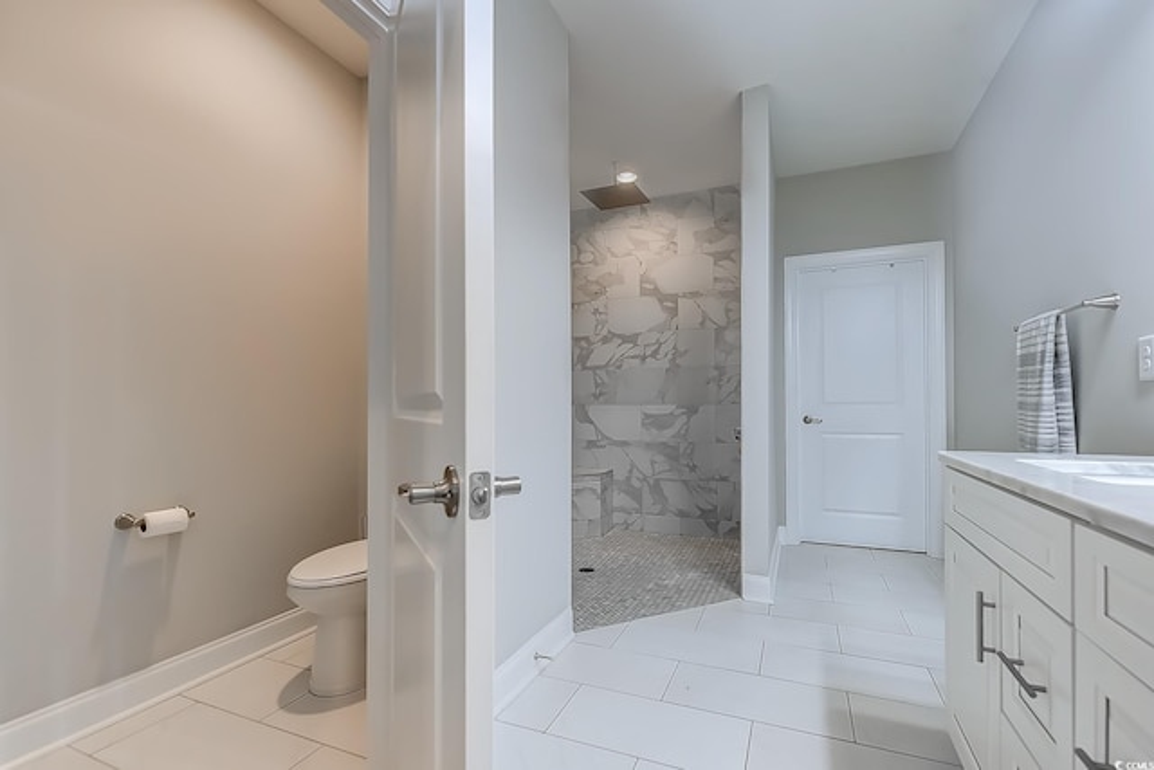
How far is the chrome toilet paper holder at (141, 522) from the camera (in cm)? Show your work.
Edges: (113, 524), (195, 514)
Physical span ≈ 27.9 cm
Apparent span = sqrt((195 - 113)^2 + (524 - 514)^2) = 83 px
Focal length ≈ 510 px
Distance from the camera = focal length * physical span / apparent span = 510 * 27.9 / 83 = 171.4 cm
